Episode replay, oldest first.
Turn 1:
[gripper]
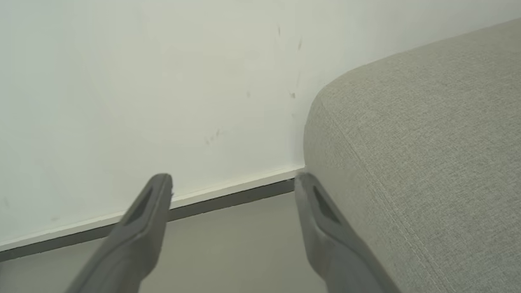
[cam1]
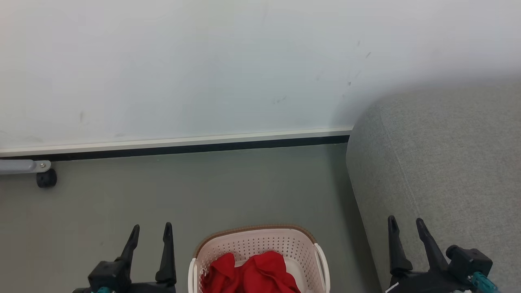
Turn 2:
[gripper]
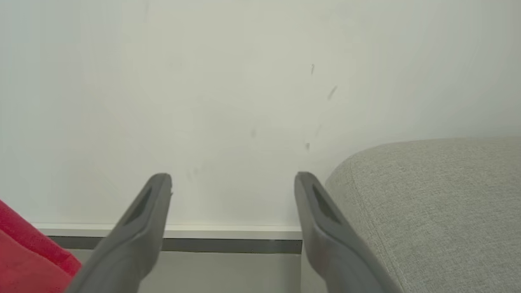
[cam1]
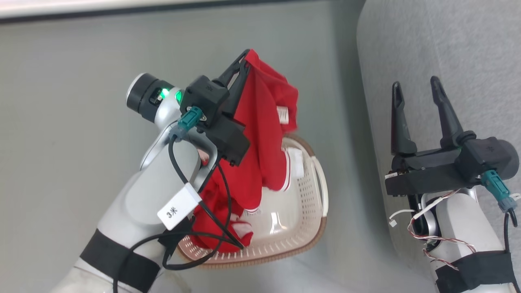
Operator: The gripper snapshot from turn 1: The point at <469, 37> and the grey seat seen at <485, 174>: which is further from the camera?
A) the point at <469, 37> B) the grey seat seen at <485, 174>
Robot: A
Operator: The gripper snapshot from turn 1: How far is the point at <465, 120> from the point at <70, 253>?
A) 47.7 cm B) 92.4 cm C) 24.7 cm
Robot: B
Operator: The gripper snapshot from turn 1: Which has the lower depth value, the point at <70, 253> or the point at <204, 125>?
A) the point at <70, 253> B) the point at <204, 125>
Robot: B
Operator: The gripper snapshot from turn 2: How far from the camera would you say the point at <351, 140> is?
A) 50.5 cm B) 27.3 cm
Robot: A
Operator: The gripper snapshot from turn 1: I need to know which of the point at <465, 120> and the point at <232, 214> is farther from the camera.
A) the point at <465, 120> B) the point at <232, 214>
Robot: B
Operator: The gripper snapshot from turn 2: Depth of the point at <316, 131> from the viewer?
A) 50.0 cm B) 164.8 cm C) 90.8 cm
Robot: A
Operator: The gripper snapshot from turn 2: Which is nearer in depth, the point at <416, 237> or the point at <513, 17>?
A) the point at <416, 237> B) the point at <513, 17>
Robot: A
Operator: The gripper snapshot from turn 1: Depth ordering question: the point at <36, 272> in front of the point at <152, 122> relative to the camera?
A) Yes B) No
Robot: B
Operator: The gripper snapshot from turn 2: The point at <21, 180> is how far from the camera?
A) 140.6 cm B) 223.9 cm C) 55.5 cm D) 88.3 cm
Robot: C
